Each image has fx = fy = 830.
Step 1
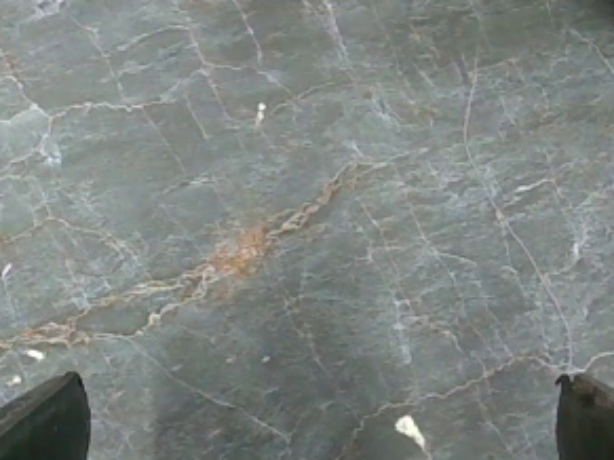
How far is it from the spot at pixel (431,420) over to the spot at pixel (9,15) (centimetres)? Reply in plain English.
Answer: The segment joining the spot at pixel (431,420) and the spot at pixel (9,15) has a length of 15 cm.
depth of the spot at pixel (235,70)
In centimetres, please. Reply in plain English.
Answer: The estimated depth of the spot at pixel (235,70) from the camera is 21 cm.
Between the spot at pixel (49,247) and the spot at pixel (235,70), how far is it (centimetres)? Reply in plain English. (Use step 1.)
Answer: Going straight from the spot at pixel (235,70) to the spot at pixel (49,247) covers 6 cm.
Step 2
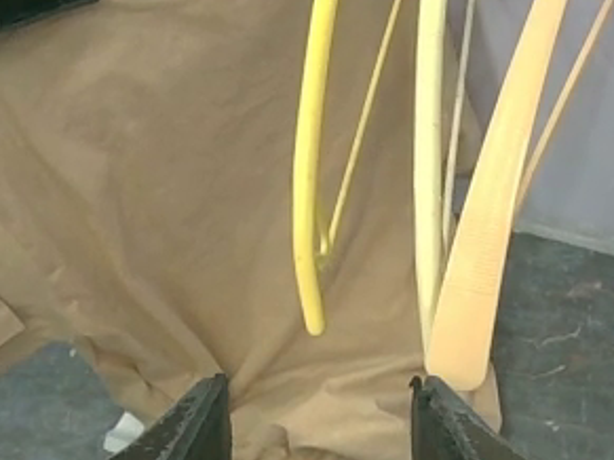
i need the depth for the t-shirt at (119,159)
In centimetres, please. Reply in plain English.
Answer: The camera is separated from the t-shirt at (119,159) by 57 cm.
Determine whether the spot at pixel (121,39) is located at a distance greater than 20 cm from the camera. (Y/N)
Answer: Y
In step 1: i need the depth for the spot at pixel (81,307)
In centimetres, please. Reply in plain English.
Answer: From where the picture was taken, the spot at pixel (81,307) is about 19 cm away.
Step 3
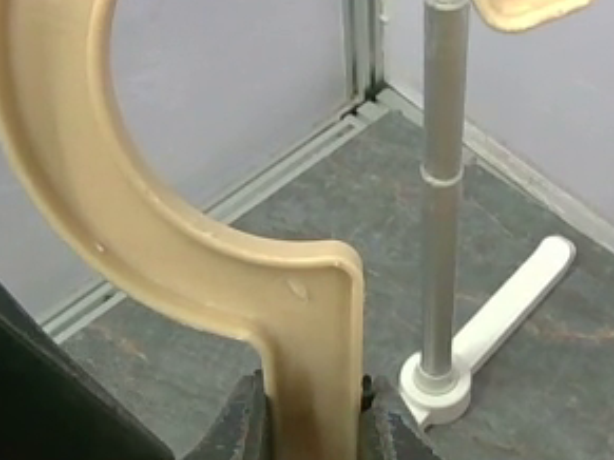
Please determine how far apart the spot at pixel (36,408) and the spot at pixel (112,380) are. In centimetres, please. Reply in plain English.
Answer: The actual distance between the spot at pixel (36,408) and the spot at pixel (112,380) is close to 56 cm.
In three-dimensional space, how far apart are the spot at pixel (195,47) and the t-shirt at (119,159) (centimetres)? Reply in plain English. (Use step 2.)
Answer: The 3D distance between the spot at pixel (195,47) and the t-shirt at (119,159) comes to 9 cm.
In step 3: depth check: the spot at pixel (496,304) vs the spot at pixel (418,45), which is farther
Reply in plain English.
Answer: Comparing the spot at pixel (496,304) with the spot at pixel (418,45), the object at greater depth is the spot at pixel (418,45).
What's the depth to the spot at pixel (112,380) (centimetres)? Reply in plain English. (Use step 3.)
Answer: Judging by eye, the spot at pixel (112,380) is 70 cm from the camera.
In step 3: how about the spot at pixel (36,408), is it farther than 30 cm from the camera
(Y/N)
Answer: N
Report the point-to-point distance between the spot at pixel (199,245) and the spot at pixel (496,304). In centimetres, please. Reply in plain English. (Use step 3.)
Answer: The spot at pixel (496,304) lies at a distance from the spot at pixel (199,245) of about 61 cm.
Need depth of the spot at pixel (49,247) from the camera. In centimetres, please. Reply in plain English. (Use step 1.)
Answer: The depth of the spot at pixel (49,247) is 20 cm.
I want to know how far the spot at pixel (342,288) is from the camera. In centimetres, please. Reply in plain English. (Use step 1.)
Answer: Looking through the camera, the spot at pixel (342,288) is about 19 cm away.
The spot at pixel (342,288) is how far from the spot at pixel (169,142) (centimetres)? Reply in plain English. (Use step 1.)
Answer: The spot at pixel (342,288) lies at a distance from the spot at pixel (169,142) of about 6 cm.
